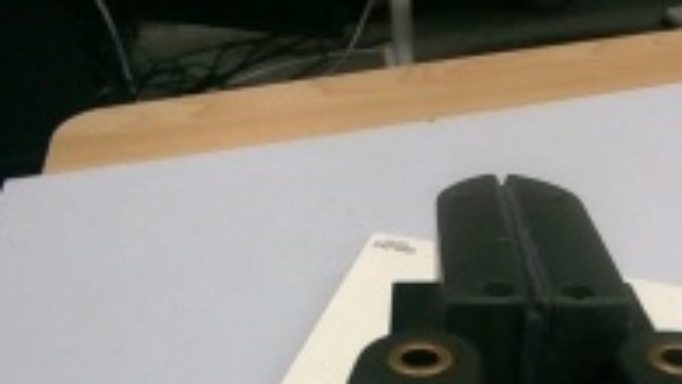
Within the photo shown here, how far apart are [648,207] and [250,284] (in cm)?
17.0

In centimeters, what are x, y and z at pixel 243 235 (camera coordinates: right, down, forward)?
(-4.0, 1.9, 32.8)

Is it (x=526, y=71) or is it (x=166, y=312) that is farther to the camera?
(x=526, y=71)

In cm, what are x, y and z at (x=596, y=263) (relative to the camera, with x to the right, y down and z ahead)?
(3.1, 0.9, 8.9)

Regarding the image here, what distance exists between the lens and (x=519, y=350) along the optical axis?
0.275 ft

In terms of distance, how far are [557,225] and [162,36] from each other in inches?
89.92

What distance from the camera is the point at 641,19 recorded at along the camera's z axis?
2.050m

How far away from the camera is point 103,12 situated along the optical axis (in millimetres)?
1791

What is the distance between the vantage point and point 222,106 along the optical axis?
0.464 m

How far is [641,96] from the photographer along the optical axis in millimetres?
393

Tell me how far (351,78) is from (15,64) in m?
0.964

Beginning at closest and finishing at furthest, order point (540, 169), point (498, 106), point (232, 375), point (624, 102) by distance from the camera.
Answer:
1. point (232, 375)
2. point (540, 169)
3. point (624, 102)
4. point (498, 106)

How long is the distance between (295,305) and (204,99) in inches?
8.45

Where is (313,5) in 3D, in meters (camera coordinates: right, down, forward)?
(-0.058, -0.452, 1.945)

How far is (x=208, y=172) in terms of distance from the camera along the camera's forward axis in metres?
0.372

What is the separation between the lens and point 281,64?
207.9cm

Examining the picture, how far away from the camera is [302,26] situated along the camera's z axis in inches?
78.01

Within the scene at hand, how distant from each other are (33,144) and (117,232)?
109.7 cm

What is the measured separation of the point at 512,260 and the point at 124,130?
15.16 inches

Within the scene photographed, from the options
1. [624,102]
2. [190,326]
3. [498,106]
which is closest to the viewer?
[190,326]

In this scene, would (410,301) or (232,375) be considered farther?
(232,375)

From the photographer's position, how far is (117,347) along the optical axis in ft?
0.921
